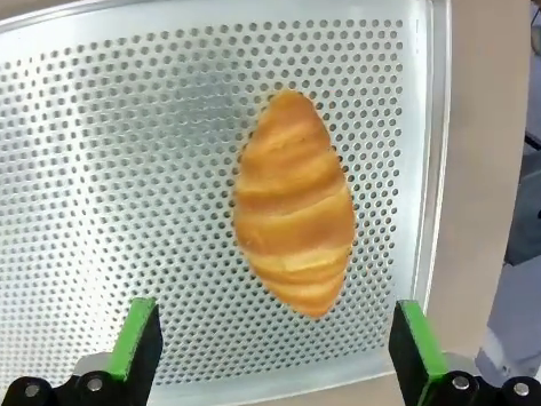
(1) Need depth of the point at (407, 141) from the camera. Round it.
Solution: 0.26 meters.
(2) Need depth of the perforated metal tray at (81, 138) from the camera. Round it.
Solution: 0.23 meters.
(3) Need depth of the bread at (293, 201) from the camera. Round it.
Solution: 0.22 meters.
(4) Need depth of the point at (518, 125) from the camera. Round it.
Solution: 0.27 meters.
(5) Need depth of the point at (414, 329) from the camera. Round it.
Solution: 0.12 meters.
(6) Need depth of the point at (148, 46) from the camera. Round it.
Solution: 0.21 meters.
